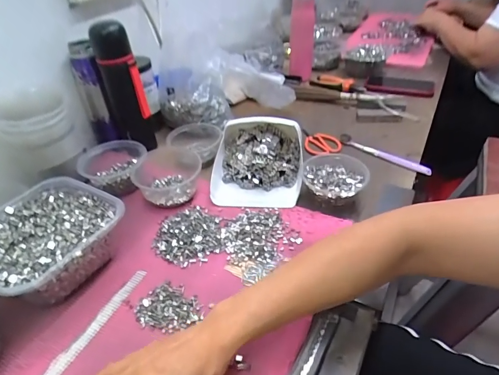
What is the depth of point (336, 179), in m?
0.560
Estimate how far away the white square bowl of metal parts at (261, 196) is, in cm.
61.3
